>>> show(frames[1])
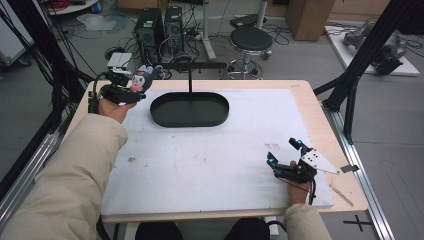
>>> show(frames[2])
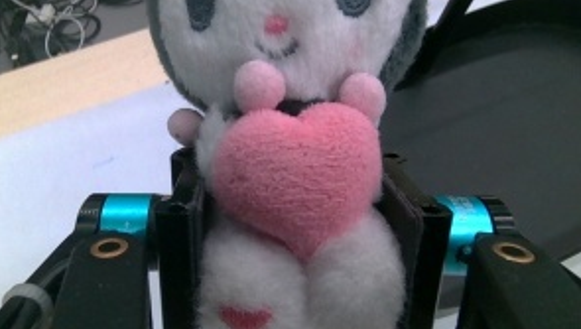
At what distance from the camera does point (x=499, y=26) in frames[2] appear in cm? The camera sees point (x=499, y=26) in frames[2] at a depth of 32.2 cm.
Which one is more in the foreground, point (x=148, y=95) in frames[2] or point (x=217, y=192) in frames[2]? For point (x=148, y=95) in frames[2] versus point (x=217, y=192) in frames[2], closer to the camera is point (x=217, y=192) in frames[2].
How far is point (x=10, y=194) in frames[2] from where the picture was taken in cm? The distance from the camera to point (x=10, y=194) in frames[2] comes out to 24.0 cm.
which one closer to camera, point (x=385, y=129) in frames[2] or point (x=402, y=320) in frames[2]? In the comparison between point (x=385, y=129) in frames[2] and point (x=402, y=320) in frames[2], the closer to the camera is point (x=402, y=320) in frames[2].
